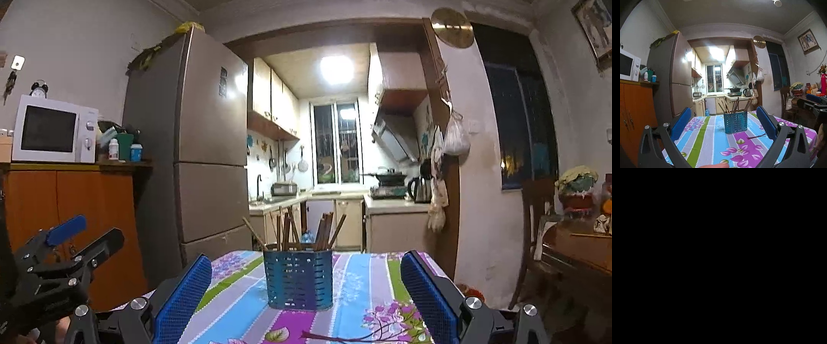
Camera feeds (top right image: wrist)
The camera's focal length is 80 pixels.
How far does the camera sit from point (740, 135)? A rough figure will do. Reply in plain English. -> In this image, the depth of point (740, 135) is roughly 39 cm.
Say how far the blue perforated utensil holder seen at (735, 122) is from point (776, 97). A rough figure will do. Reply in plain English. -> In the real scene, the blue perforated utensil holder seen at (735, 122) and point (776, 97) are separated by 157 cm, point to point.
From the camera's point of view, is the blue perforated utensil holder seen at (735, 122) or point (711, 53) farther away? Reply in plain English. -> As for point (711, 53) and the blue perforated utensil holder seen at (735, 122), the farther away is point (711, 53).
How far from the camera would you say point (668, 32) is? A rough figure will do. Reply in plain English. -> From where the picture was taken, point (668, 32) is about 117 cm away.
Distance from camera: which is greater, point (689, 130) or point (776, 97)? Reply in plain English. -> Of point (689, 130) and point (776, 97), the one sitting further away is point (776, 97).
